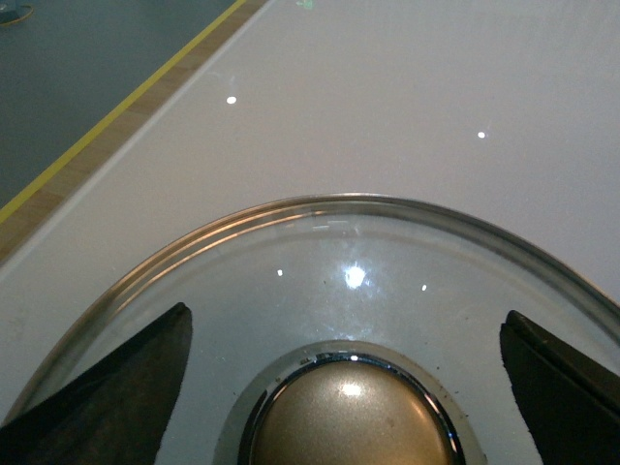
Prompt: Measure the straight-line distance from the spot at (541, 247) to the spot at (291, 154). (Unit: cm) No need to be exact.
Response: about 15 centimeters

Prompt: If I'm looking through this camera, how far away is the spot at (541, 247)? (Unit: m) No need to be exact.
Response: about 0.18 meters

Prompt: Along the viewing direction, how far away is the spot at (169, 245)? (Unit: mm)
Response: about 193 millimeters

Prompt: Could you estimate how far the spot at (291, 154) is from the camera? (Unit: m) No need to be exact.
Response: about 0.24 meters

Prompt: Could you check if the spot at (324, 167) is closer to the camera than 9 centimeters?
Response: no

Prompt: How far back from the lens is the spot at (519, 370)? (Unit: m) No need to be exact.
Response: about 0.09 meters

